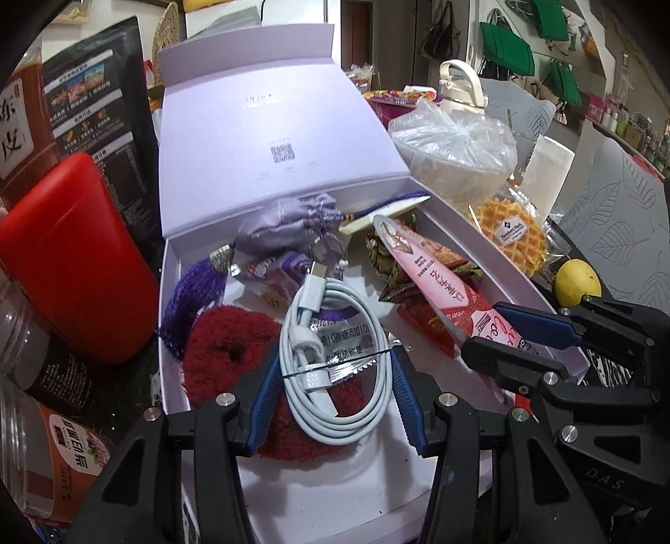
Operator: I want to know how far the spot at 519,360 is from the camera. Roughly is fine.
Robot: about 0.09m
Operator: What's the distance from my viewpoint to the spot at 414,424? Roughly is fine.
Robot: about 0.07m
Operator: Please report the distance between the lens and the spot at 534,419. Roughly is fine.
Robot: about 0.06m
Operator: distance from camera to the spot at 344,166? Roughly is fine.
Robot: about 0.21m
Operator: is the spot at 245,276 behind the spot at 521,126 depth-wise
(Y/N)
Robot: N
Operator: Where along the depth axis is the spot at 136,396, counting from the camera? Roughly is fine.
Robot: about 0.14m
